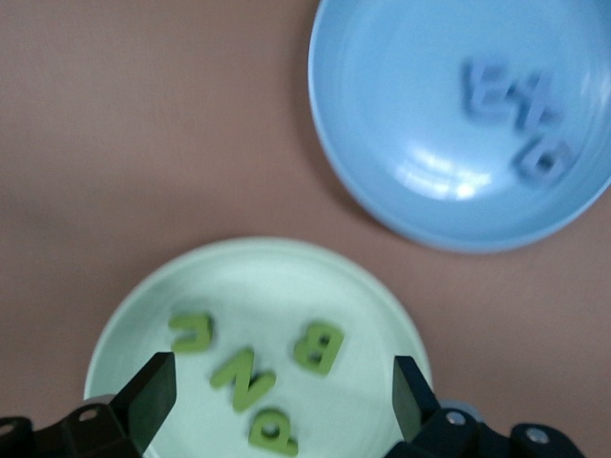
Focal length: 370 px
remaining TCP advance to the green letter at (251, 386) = 4.2 cm.
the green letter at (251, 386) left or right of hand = Left.
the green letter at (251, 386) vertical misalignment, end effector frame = Down: 2.8 cm.
